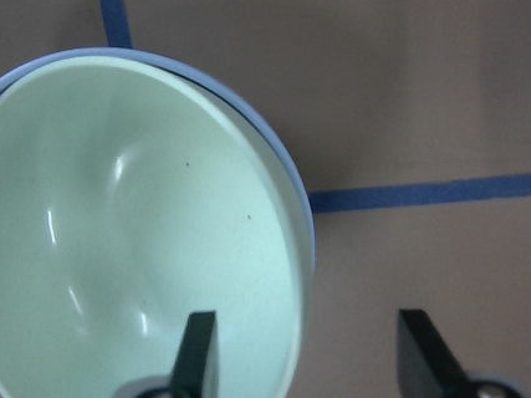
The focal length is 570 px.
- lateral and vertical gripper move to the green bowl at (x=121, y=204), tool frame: Left: 7.0 cm, up: 2.4 cm.
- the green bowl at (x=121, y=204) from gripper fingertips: 10.7 cm.
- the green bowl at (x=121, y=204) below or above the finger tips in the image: Above.
